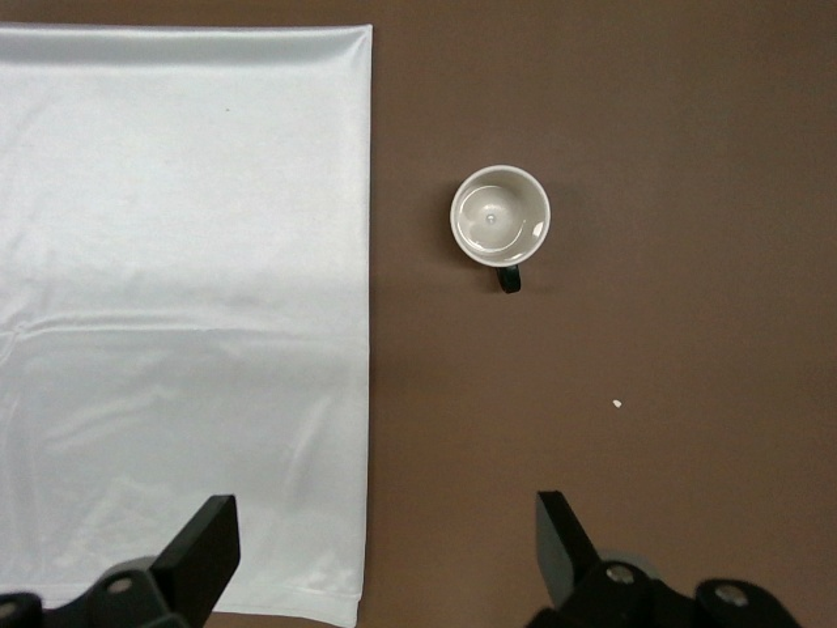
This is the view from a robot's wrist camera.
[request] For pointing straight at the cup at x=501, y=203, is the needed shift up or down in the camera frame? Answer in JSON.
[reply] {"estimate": "up"}
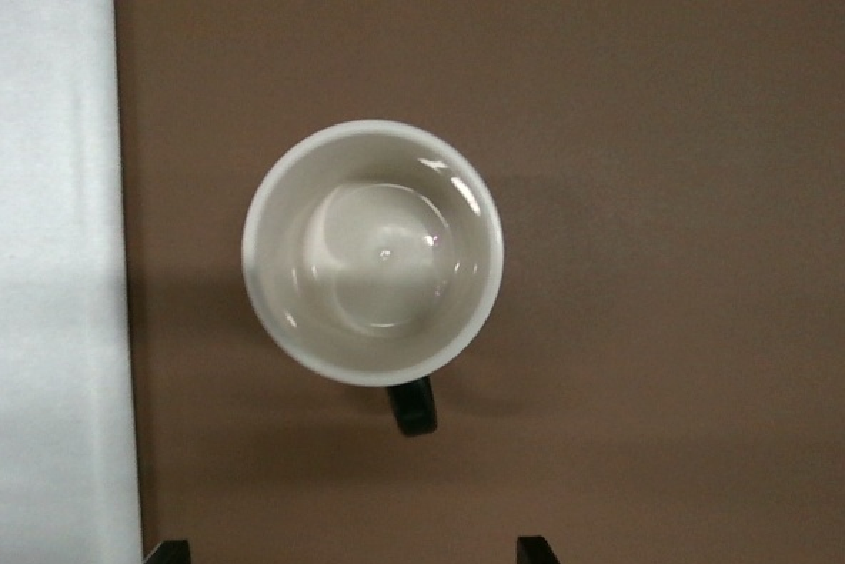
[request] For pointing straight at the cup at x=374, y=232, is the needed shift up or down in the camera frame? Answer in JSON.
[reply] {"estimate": "up"}
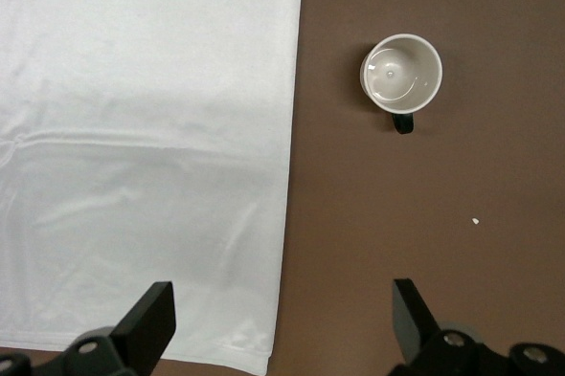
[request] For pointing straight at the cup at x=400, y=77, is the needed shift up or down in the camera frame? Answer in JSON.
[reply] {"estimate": "up"}
